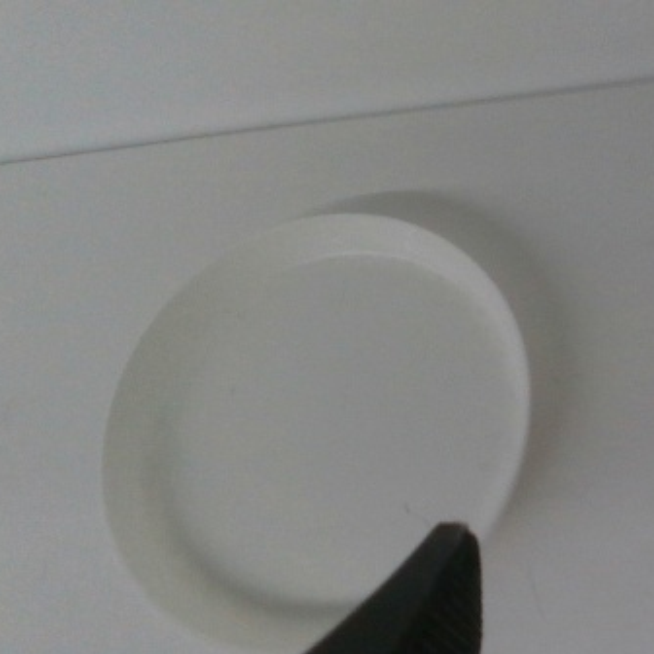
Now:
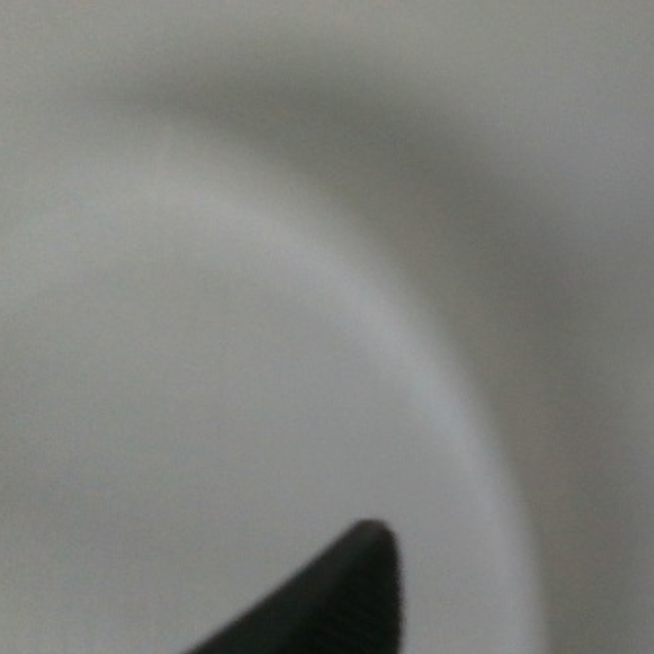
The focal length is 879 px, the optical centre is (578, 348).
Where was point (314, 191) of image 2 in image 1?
out of view
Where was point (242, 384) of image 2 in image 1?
out of view
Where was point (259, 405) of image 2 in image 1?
out of view
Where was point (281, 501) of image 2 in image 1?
out of view
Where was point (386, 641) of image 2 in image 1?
on the gripper
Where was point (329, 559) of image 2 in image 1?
on the gripper
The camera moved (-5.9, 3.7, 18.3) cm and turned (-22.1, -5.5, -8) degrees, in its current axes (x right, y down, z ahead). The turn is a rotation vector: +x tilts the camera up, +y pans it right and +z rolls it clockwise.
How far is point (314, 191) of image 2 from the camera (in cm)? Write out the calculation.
Same point in image 1: out of view, so can't triangulate
Depth ≈ 20.1 cm
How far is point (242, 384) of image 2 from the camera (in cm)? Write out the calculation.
Same point in image 1: out of view, so can't triangulate
Depth ≈ 20.1 cm
